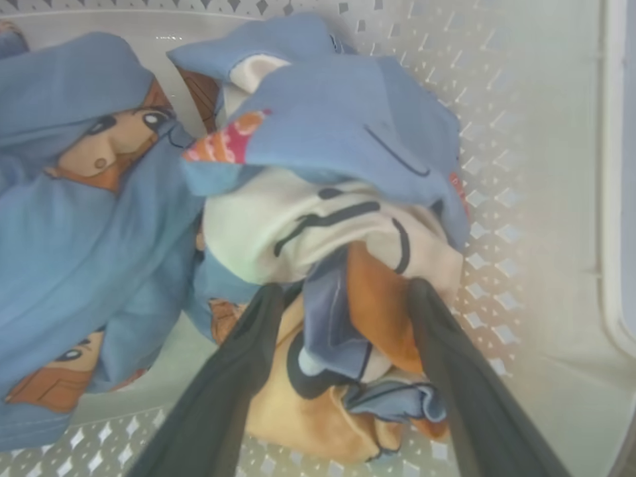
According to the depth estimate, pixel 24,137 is 11.7 centimetres from the camera.
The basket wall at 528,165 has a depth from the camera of 8.9 centimetres.
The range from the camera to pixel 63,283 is 12.5 centimetres.
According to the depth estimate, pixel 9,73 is 12.5 centimetres from the camera.
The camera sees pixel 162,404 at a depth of 17.9 centimetres.
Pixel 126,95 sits 14.4 centimetres from the camera.
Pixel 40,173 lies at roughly 11.9 centimetres from the camera.
